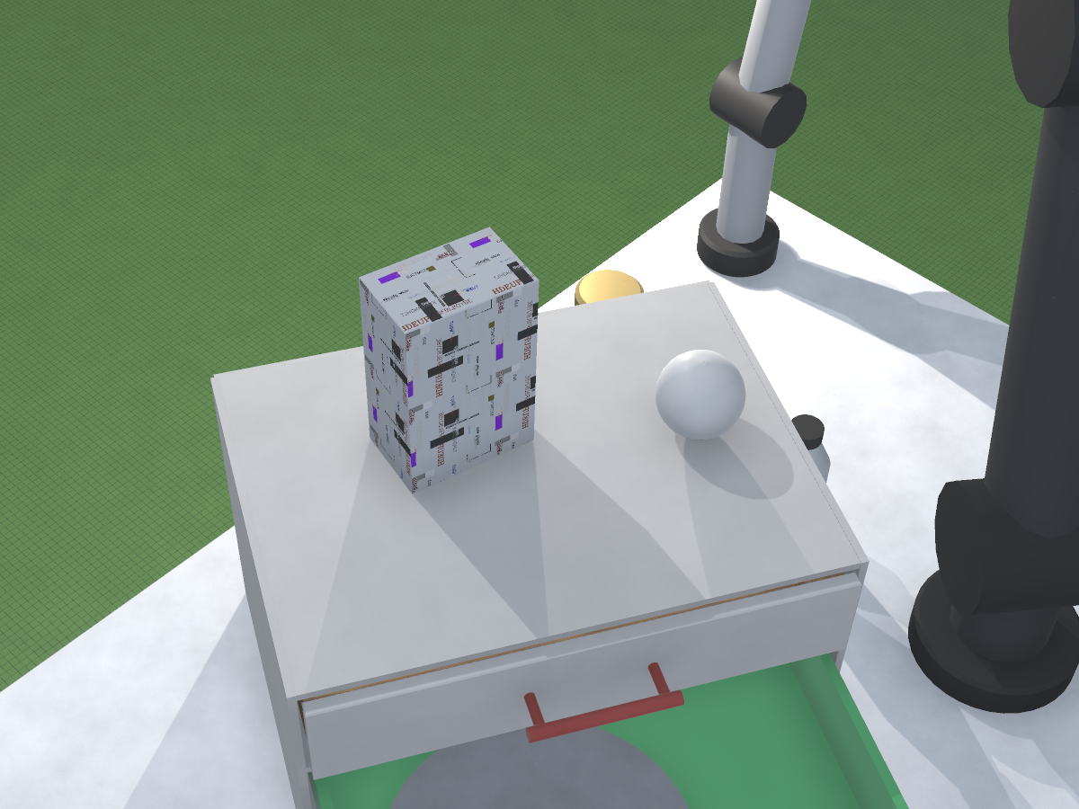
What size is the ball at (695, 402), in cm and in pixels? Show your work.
Physical size ≈ 6.5 cm
Edge pixels: (680, 434), (720, 354)
Apparent size = √((720 − 680)² + (434 − 354)²) = 89 px
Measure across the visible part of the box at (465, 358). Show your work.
Physical size ≈ 12.0 cm
Edge pixels: (365, 366), (536, 354)
Apparent size = √((536 − 365)² + (366 − 354)²) = 171 px
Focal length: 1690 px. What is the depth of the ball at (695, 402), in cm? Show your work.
Depth = focal length × physical size / apparent size = 1690 × 6.5 / 89 = 123.4 cm
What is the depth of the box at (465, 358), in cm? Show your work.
Depth = focal length × physical size / apparent size = 1690 × 12.0 / 171 = 118.6 cm
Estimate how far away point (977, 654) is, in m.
1.417
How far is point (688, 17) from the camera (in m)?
3.392
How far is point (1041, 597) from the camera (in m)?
1.325
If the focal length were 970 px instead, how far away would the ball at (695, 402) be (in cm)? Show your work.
Depth = focal length × physical size / apparent size = 970 × 6.5 / 89 = 70.8 cm
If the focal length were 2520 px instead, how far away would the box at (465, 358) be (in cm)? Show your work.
Depth = focal length × physical size / apparent size = 2520 × 12.0 / 171 = 176.8 cm
